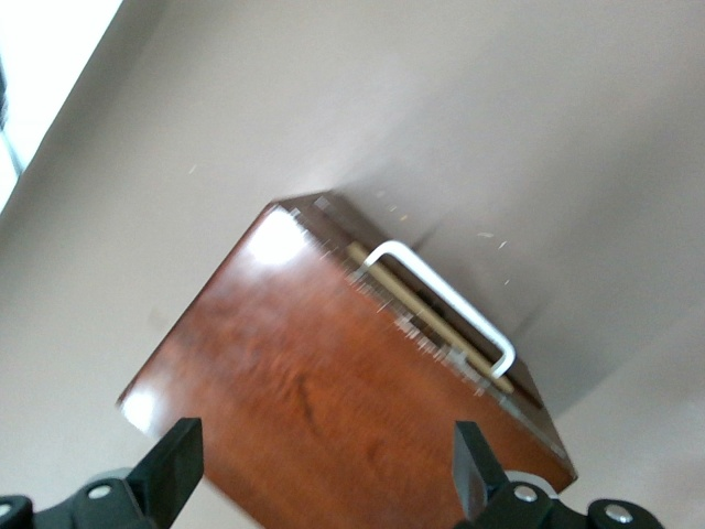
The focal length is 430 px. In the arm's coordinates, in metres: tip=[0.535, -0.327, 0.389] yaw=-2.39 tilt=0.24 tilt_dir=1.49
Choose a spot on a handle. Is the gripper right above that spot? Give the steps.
Handle: pixel (394, 248)
Spot straight below the gripper: (393, 266)
Gap right in the image ≈ 0.003 m
Gap up in the image ≈ 0.023 m
Image right, in the arm's axes = (cos(yaw), sin(yaw)) = (cos(-2.39), sin(-2.39)) = (-0.731, -0.683)
Image up, in the arm's axes = (-sin(yaw), cos(yaw)) = (0.683, -0.731)
Move = gap right × image right + gap up × image up = 0.003 × (-0.731, -0.683) + 0.023 × (0.683, -0.731) = (0.014, -0.019) m
Goal = tip + move = (0.535, -0.327) + (0.014, -0.019) = (0.549, -0.346) m
Distance to move = √(0.014² + (-0.019)²) = 0.024 m
Lined up (within 0.02 m)? 0.024 ≥ 0.02, so no
